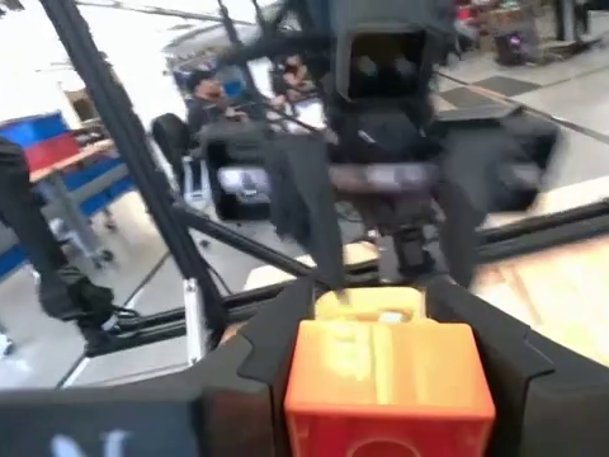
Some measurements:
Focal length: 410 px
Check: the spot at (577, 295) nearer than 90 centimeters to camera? Yes
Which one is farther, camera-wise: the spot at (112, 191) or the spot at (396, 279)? The spot at (112, 191) is further.
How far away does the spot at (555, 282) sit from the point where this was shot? 53.5 centimeters from the camera.
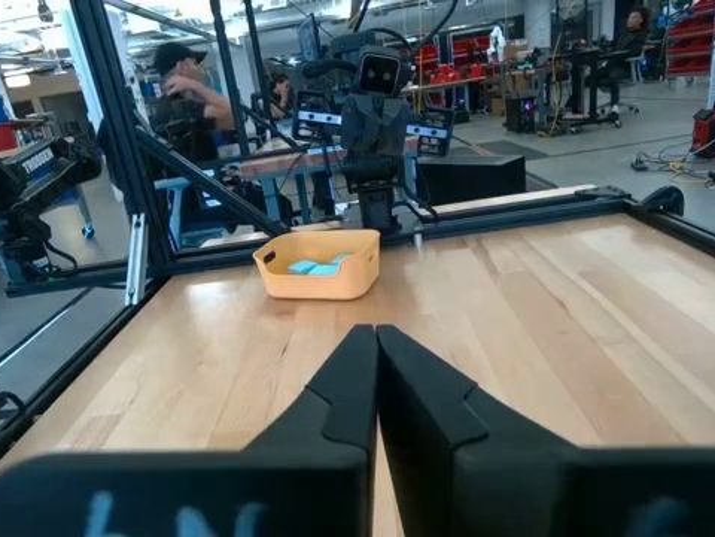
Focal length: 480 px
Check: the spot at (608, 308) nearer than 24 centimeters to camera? No
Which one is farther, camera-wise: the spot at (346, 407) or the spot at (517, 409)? The spot at (517, 409) is further.
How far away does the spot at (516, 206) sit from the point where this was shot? 78.2 centimeters from the camera.
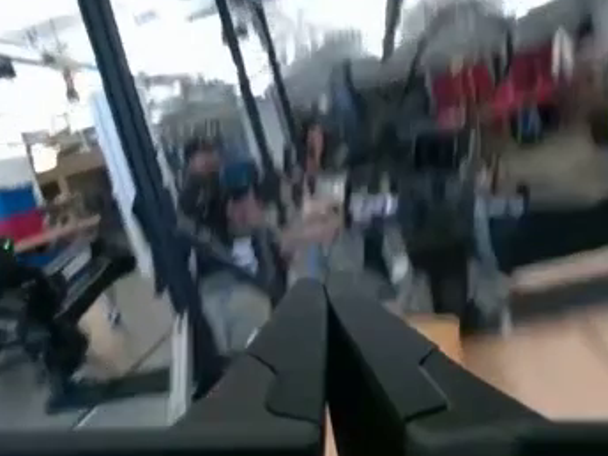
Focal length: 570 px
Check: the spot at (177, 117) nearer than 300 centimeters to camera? No
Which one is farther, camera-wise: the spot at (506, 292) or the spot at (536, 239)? The spot at (536, 239) is further.
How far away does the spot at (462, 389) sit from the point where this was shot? 6.5 centimeters from the camera.
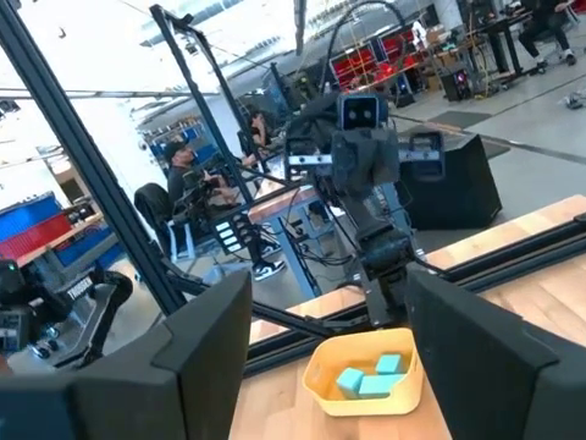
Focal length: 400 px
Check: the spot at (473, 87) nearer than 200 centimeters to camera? No
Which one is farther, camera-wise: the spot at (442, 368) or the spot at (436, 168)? The spot at (436, 168) is further.
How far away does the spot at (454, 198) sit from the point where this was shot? 243.3 centimeters from the camera.
